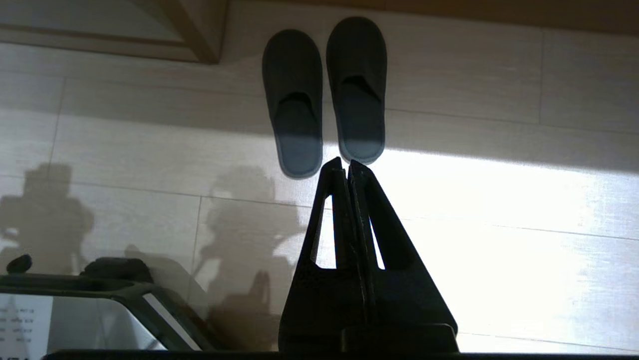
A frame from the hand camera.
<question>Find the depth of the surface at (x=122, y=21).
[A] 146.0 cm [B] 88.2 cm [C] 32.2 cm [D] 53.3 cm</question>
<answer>[D]</answer>
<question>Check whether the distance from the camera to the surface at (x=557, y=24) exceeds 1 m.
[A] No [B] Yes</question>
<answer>[A]</answer>
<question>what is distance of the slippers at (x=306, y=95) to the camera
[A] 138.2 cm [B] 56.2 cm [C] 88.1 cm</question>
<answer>[B]</answer>
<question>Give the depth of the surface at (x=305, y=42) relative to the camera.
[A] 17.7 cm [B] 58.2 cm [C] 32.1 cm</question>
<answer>[B]</answer>
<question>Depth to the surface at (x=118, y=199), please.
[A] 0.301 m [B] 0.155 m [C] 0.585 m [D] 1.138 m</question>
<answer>[C]</answer>
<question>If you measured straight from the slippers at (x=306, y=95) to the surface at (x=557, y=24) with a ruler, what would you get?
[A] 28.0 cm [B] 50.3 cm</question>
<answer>[B]</answer>
